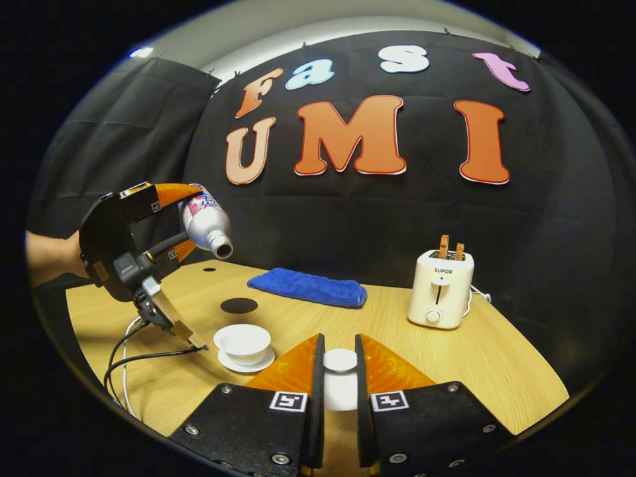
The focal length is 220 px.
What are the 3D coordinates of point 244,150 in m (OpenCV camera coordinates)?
(-0.324, -0.432, 0.810)

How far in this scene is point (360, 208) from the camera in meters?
0.60

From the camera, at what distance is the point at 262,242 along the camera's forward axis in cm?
79.2

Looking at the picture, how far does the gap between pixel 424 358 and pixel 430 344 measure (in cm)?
4.4

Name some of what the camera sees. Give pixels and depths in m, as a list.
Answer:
- blue towel [307, 287]: 0.586 m
- wooden table [481, 361]: 0.204 m
- open white teacup [244, 340]: 0.257 m
- white teacup lid [340, 361]: 0.108 m
- cream toaster [438, 289]: 0.328 m
- dark round coaster [239, 305]: 0.488 m

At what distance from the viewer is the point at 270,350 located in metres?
0.27

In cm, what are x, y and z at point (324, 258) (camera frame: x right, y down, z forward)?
(2.2, 7.1, 68.2)

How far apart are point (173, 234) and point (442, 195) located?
123.0 cm

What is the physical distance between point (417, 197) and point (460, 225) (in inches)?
5.60

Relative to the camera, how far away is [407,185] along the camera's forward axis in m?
0.51

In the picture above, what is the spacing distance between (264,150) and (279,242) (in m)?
0.41

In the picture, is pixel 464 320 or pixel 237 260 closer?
pixel 464 320

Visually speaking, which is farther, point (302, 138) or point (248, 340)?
point (302, 138)

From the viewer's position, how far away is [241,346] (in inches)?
9.56

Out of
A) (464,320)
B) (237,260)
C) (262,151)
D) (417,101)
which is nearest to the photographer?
(464,320)

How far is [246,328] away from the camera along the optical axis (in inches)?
11.03

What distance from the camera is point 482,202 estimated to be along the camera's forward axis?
16.04 inches

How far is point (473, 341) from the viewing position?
0.868ft
